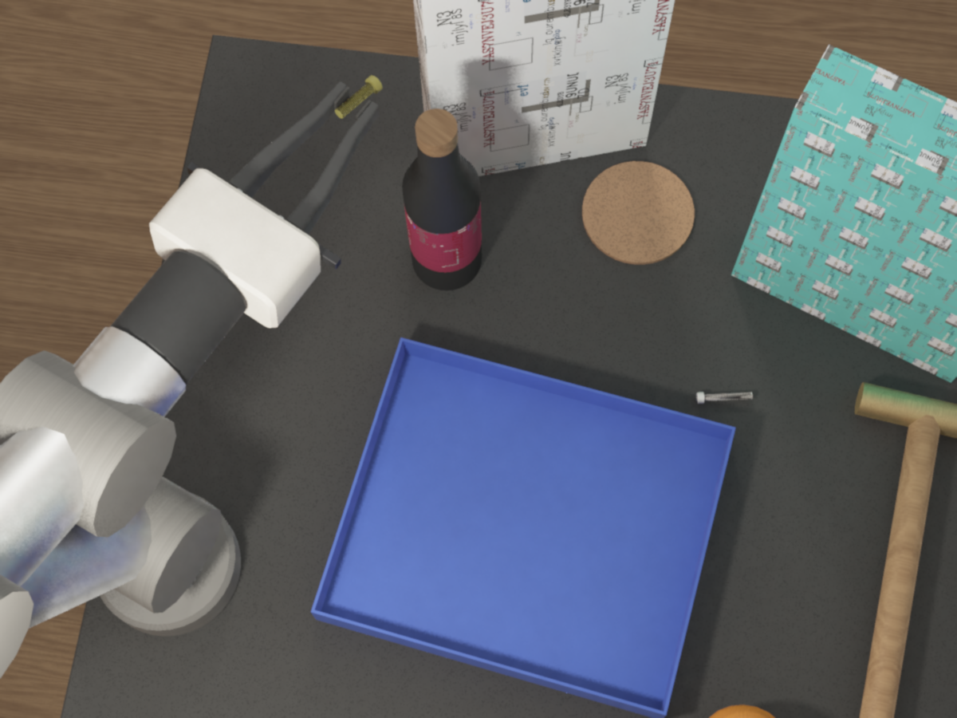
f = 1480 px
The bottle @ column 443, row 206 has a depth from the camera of 111.3cm.
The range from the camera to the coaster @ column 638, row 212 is 127.3cm.
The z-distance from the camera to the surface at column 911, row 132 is 97.9cm.
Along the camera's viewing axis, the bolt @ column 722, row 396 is 121.4cm out.
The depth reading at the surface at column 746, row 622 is 115.7cm.
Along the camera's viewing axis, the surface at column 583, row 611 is 115.9cm out.
